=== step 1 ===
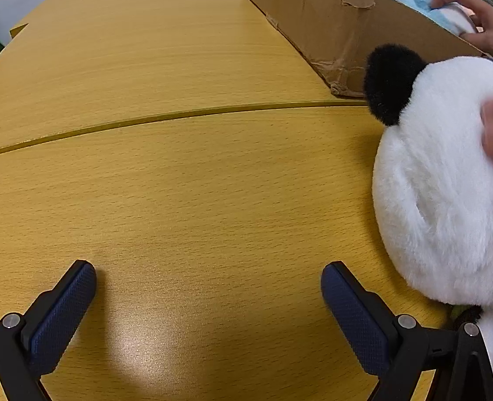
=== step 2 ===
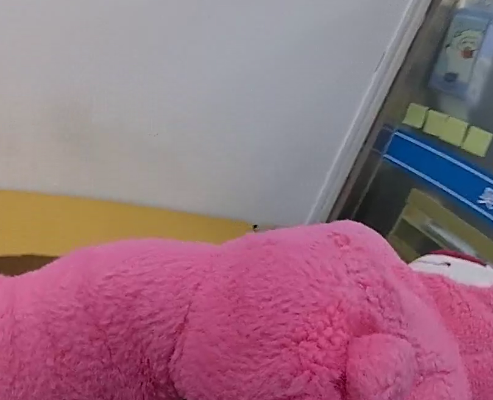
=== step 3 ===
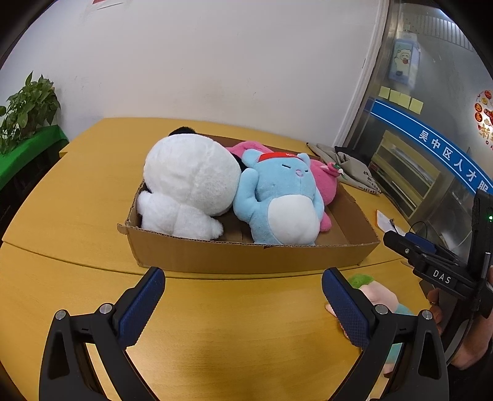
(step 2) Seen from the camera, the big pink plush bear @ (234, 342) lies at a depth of 97 mm.
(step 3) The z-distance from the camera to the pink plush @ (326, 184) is 360 mm.
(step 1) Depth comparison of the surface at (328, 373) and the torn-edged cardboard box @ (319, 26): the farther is the torn-edged cardboard box @ (319, 26).
